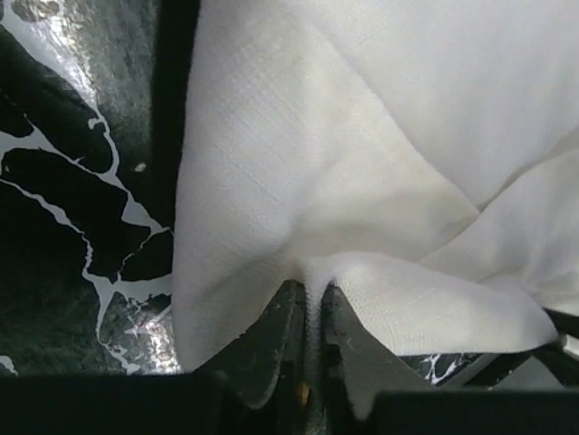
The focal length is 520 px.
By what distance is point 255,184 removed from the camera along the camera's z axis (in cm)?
13.3

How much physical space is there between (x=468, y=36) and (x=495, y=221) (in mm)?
79

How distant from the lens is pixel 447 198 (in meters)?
0.184

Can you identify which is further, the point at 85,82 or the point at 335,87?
the point at 335,87

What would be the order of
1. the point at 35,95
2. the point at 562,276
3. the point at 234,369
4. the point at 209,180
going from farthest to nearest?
the point at 562,276 > the point at 209,180 > the point at 35,95 > the point at 234,369

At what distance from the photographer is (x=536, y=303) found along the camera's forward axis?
0.229 m

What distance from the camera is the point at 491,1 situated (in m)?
0.165

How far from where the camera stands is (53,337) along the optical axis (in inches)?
4.95

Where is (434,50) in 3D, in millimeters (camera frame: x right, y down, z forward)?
(45, -52, 159)

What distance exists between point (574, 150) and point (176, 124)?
185 millimetres

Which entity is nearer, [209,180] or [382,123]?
[209,180]

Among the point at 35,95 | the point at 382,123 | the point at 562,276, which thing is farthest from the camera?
the point at 562,276

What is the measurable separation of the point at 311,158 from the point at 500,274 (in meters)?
0.124

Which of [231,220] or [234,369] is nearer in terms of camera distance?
[234,369]

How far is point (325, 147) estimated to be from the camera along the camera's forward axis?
14.5 cm

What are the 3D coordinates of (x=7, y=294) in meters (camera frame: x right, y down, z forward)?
(-0.061, 0.017, 0.115)

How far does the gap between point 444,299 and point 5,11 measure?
0.497ft

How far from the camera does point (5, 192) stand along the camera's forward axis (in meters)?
0.107

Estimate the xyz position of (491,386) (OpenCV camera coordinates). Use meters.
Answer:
(0.124, 0.104, 0.305)

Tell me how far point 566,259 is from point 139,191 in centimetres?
21.2

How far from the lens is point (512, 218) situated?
0.213m

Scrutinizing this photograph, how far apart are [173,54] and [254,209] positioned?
0.043 metres

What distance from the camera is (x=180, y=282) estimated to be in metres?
0.135
